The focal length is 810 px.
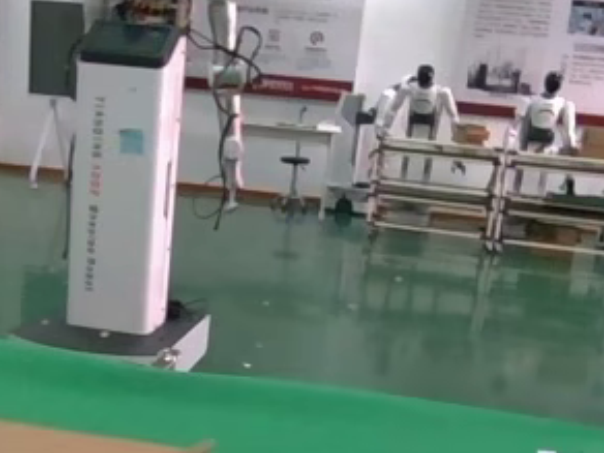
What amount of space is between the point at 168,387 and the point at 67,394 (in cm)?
9.7

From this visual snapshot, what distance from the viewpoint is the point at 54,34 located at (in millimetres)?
6592

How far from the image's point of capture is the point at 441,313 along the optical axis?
14.026 feet

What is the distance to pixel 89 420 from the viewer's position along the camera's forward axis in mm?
688

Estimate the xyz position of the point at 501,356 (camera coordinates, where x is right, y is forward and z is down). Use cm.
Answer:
(89.6, 366.2, 59.1)

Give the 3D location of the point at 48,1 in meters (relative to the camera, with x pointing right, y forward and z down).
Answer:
(-2.024, 6.615, -1.780)

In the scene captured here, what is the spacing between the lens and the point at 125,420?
69.6cm

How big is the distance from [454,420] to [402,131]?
18.761 feet

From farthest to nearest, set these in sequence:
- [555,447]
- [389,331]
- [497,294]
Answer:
1. [497,294]
2. [389,331]
3. [555,447]

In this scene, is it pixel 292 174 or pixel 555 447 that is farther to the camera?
pixel 292 174

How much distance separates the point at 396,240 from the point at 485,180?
86.4 cm

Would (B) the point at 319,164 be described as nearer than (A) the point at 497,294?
No

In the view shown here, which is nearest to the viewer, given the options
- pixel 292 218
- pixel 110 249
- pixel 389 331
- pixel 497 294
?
pixel 110 249

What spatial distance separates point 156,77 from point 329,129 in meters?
4.22

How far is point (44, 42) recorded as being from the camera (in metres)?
6.66

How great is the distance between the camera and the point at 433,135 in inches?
248.28

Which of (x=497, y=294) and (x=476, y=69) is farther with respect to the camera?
(x=476, y=69)

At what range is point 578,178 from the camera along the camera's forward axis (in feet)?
19.77

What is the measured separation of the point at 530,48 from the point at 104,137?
475.6 centimetres

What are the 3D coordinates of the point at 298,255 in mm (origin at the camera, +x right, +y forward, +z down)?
(-26, 5305, 197)

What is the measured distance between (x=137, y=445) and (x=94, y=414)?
90mm

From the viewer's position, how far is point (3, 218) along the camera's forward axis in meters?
5.61

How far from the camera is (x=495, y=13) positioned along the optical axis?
6.55 meters
